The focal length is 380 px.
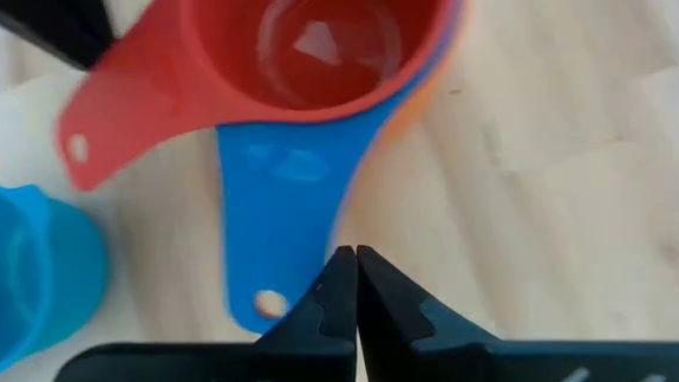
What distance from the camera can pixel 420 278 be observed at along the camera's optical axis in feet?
0.488

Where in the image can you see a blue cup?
(283, 217)

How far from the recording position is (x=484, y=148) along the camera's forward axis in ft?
0.492

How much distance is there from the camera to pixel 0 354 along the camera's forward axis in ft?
0.443

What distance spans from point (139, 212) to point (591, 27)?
0.656 feet

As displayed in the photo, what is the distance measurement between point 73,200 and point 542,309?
206mm

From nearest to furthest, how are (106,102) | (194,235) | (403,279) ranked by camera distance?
1. (403,279)
2. (106,102)
3. (194,235)

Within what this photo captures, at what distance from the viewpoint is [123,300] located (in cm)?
16.4

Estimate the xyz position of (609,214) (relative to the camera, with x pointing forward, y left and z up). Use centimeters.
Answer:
(14.2, -9.8, -0.9)

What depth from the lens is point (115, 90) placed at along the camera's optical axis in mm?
111

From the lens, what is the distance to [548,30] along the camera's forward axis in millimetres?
151

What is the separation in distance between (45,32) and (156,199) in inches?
3.27

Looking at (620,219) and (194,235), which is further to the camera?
(194,235)

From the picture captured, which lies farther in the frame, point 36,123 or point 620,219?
point 36,123

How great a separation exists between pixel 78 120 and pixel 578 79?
17.8cm

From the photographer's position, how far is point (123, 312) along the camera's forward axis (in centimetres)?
16.3

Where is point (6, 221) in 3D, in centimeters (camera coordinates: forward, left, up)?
(15.5, 14.4, -1.3)

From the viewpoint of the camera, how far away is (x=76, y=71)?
178 mm
